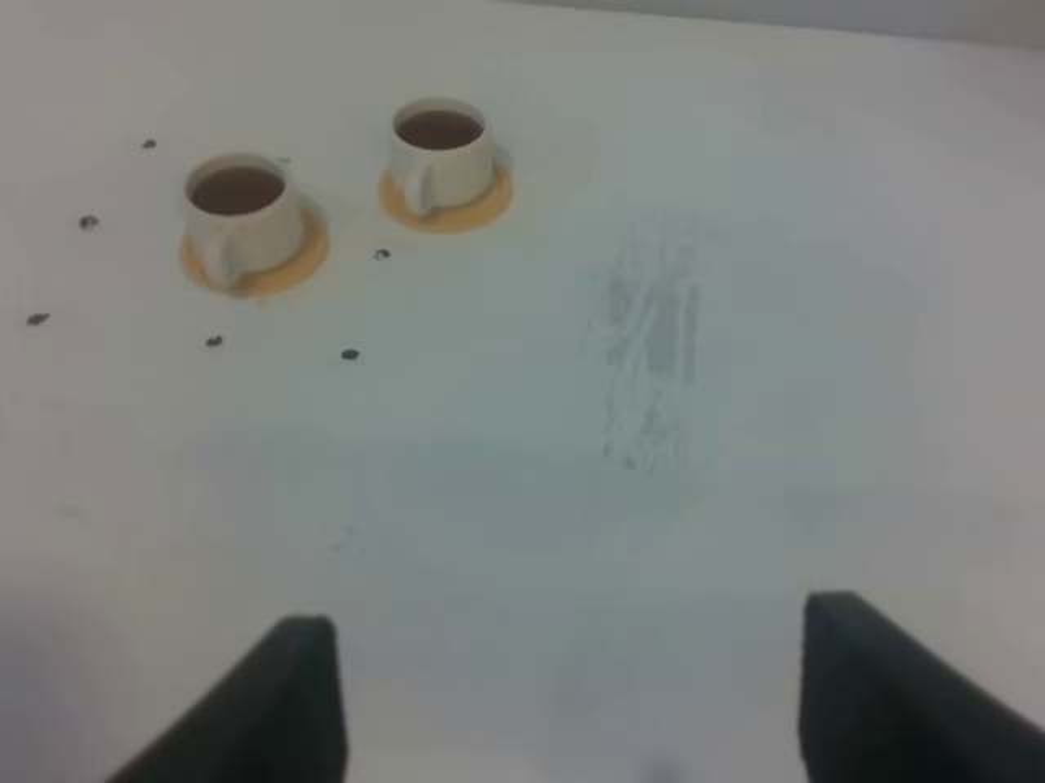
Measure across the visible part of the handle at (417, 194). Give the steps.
Real span ≈ 2.6 cm
Opposite edges: (416, 167), (418, 216)
Span in pixels = √((418 - 416)² + (216 - 167)²) = 49 px
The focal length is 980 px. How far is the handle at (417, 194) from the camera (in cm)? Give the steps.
Depth = focal length × real span / span in pixels = 980 × 2.6 / 49 = 52.0 cm
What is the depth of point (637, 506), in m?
0.417
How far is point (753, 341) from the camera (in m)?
0.481
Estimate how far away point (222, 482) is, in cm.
42.7
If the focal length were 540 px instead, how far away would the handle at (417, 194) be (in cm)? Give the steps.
Depth = focal length × real span / span in pixels = 540 × 2.6 / 49 = 28.7 cm
